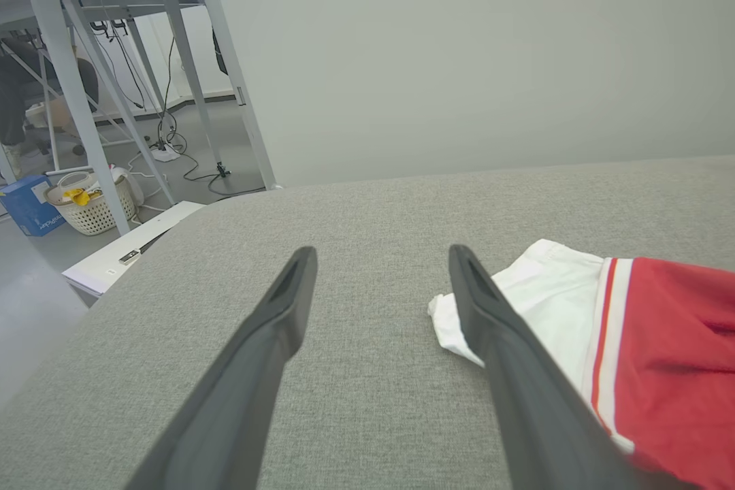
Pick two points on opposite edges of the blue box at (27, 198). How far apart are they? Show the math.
Physical size ~ 19.7 cm
Edge pixels: (18, 180), (45, 233)
Apparent size = sqrt((45 - 18)**2 + (233 - 180)**2) = 59 px
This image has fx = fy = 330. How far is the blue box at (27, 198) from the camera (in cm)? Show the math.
Distance from the camera = focal length * physical size / apparent size = 330 * 19.7 / 59 = 110.2 cm
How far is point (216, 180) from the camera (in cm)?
134.9
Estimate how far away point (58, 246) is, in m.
1.085
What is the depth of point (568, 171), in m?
0.382
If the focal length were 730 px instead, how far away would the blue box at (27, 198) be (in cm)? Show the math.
Distance from the camera = focal length * physical size / apparent size = 730 * 19.7 / 59 = 243.7 cm
